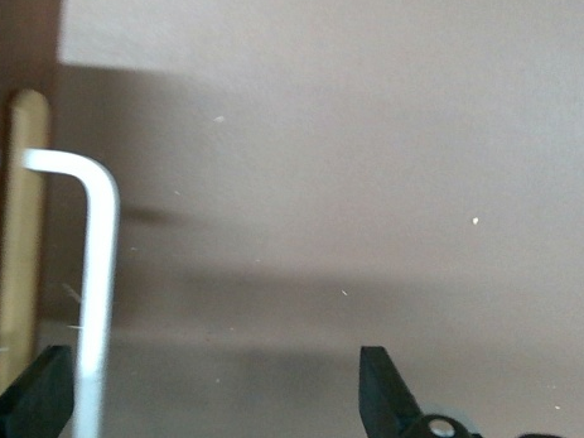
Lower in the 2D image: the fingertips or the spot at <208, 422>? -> The spot at <208, 422>
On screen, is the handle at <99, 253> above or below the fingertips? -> Above
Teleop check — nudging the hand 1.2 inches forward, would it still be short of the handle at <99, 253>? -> No
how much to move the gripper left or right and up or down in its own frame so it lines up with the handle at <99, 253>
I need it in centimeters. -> 4.3 left, 3.5 up
